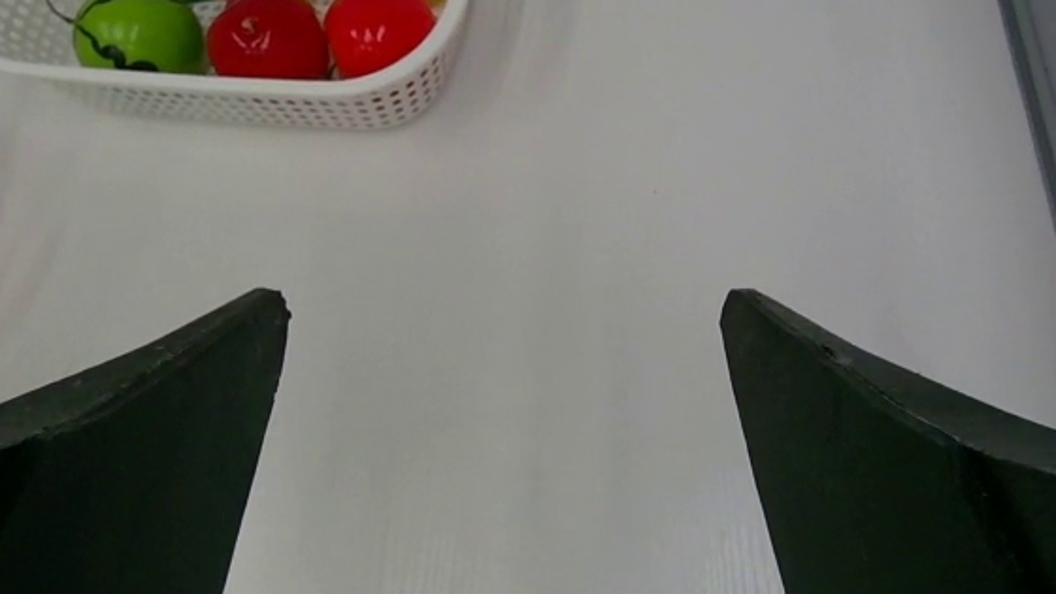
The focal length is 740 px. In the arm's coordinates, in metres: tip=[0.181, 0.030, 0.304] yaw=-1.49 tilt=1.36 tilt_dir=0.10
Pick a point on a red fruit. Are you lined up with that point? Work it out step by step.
Red fruit: pixel (266, 34)
Going straight down, the gripper lands at: (561, 485)
Gap right in the picture: about -0.175 m
Gap up in the picture: about 0.257 m
Picture right, in the arm's axes = (cos(yaw), sin(yaw)) = (cos(-1.49), sin(-1.49)) = (0.081, -0.997)
Picture up, in the arm's axes = (-sin(yaw), cos(yaw)) = (0.997, 0.081)
Move = gap right * picture right + gap up * picture up = -0.175 * (0.081, -0.997) + 0.257 * (0.997, 0.081) = (0.242, 0.195) m
New position = tip + move = (0.181, 0.030) + (0.242, 0.195) = (0.423, 0.225) m
Distance to move = sqrt(0.242^2 + 0.195^2) = 0.311 m
Lined up (within 0.02 m)? 0.311 >= 0.02, so no
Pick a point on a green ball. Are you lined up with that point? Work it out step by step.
Green ball: pixel (132, 25)
Going straight down, the gripper lands at: (561, 485)
Gap right in the picture: about -0.273 m
Gap up in the picture: about 0.277 m
Picture right, in the arm's axes = (cos(yaw), sin(yaw)) = (cos(-1.49), sin(-1.49)) = (0.081, -0.997)
Picture up, in the arm's axes = (-sin(yaw), cos(yaw)) = (0.997, 0.081)
Move = gap right * picture right + gap up * picture up = -0.273 * (0.081, -0.997) + 0.277 * (0.997, 0.081) = (0.254, 0.295) m
New position = tip + move = (0.181, 0.030) + (0.254, 0.295) = (0.435, 0.325) m
Distance to move = sqrt(0.254^2 + 0.295^2) = 0.389 m
Lined up (within 0.02 m)? 0.389 >= 0.02, so no
